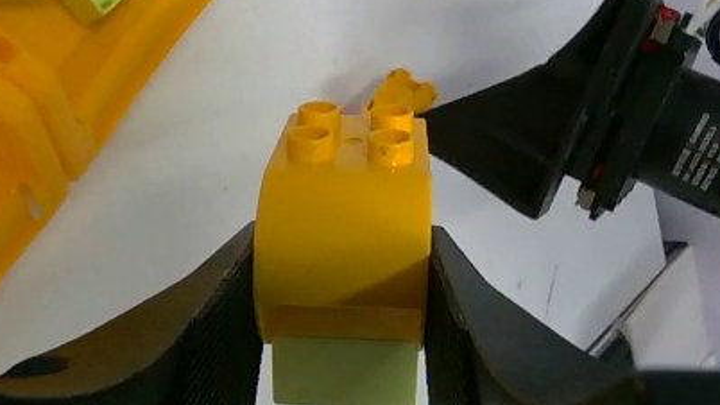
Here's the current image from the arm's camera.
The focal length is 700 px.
### The yellow lego at column 344, row 199 — how wide is it in reality? Answer in a sentence.
To fit around the yellow lego at column 344, row 199, the fingers should spread 0.03m.

### What's the physical length of the yellow lego at column 344, row 199? Answer in a sentence.
Judging from the image, the yellow lego at column 344, row 199 is about 0.06m long.

### What's the distance to the yellow lego at column 344, row 199 from the camera position? Answer in a sentence.
The camera is separated from the yellow lego at column 344, row 199 by 0.13m.

